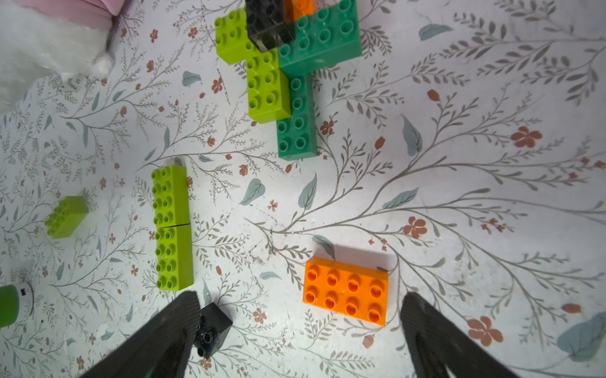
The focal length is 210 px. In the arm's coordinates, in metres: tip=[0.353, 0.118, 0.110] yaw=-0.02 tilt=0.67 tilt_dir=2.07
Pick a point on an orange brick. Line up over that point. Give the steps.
Orange brick: pixel (346, 292)
Spot straight below the gripper: (340, 262)
Error right in the picture ≈ 0.005 m
Error up in the picture ≈ -0.019 m
Picture right, in the arm's axes = (cos(yaw), sin(yaw)) = (cos(-0.02), sin(-0.02)) = (1.000, -0.020)
Picture up, in the arm's axes = (-sin(yaw), cos(yaw)) = (0.020, 1.000)
Move = error right · picture right + error up · picture up = 0.005 · (1.000, -0.020) + (-0.019) · (0.020, 1.000) = (0.005, -0.019) m
New position = tip + move = (0.353, 0.118) + (0.005, -0.019) = (0.358, 0.099) m
Distance to move = √(0.005² + (-0.019)²) = 0.01965 m
Lined up to begin with (within 0.02 m)? 0.01965 < 0.02, so yes
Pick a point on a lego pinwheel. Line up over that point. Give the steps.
Lego pinwheel: pixel (281, 65)
Spot straight below the gripper: (340, 262)
Error right in the picture ≈ -0.039 m
Error up in the picture ≈ 0.149 m
Picture right, in the arm's axes = (cos(yaw), sin(yaw)) = (cos(-0.02), sin(-0.02)) = (1.000, -0.020)
Picture up, in the arm's axes = (-sin(yaw), cos(yaw)) = (0.020, 1.000)
Move = error right · picture right + error up · picture up = -0.039 · (1.000, -0.020) + 0.149 · (0.020, 1.000) = (-0.036, 0.150) m
New position = tip + move = (0.353, 0.118) + (-0.036, 0.150) = (0.317, 0.268) m
Distance to move = √((-0.036)² + 0.150²) = 0.154 m
Lined up to begin with (within 0.02 m)? 0.154 ≥ 0.02, so no
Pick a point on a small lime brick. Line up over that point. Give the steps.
Small lime brick: pixel (65, 216)
Spot straight below the gripper: (340, 262)
Error right in the picture ≈ -0.406 m
Error up in the picture ≈ 0.028 m
Picture right, in the arm's axes = (cos(yaw), sin(yaw)) = (cos(-0.02), sin(-0.02)) = (1.000, -0.020)
Picture up, in the arm's axes = (-sin(yaw), cos(yaw)) = (0.020, 1.000)
Move = error right · picture right + error up · picture up = -0.406 · (1.000, -0.020) + 0.028 · (0.020, 1.000) = (-0.405, 0.036) m
New position = tip + move = (0.353, 0.118) + (-0.405, 0.036) = (-0.052, 0.154) m
Distance to move = √((-0.405)² + 0.036²) = 0.407 m
Lined up to begin with (within 0.02 m)? 0.407 ≥ 0.02, so no
